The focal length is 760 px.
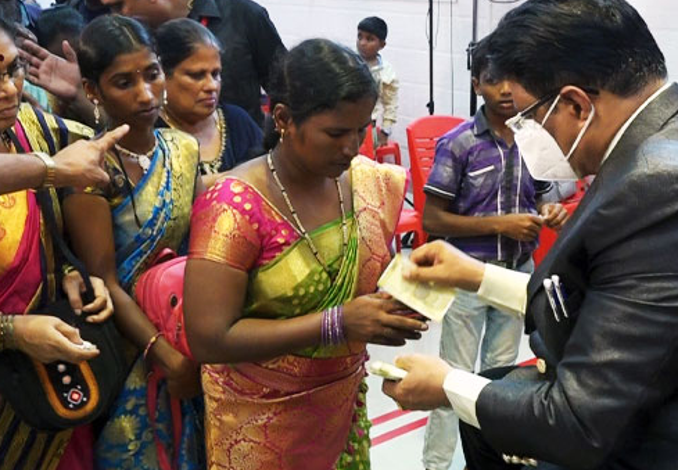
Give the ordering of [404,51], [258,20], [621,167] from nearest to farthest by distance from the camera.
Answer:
[621,167] < [258,20] < [404,51]

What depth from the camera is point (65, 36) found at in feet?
9.39

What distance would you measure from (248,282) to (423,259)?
1.16 feet

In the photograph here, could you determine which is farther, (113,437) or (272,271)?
(113,437)

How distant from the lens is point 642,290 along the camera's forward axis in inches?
39.3

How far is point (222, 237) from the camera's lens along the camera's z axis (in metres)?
1.46

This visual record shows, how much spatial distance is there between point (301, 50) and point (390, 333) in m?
0.58

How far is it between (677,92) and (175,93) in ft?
4.59

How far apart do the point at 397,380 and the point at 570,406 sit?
0.38 m

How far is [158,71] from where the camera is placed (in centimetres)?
191

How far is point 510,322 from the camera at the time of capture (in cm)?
257

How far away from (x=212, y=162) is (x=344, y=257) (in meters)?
0.71

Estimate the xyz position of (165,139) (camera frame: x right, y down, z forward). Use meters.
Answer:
(-0.43, -0.24, 1.91)

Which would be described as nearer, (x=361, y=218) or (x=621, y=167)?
(x=621, y=167)

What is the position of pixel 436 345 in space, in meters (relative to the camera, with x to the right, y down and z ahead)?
(0.49, 0.56, 3.80)

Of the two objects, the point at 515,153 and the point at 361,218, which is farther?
the point at 515,153

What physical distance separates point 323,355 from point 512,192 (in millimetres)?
1087

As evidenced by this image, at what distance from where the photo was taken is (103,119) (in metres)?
1.93

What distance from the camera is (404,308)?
4.73 feet

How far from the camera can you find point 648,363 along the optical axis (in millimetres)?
998

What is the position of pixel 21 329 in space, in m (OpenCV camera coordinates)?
(-0.63, 0.19, 1.54)

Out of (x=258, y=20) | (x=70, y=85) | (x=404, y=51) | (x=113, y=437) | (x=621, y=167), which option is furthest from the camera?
(x=404, y=51)

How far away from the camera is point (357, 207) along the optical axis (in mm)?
1633
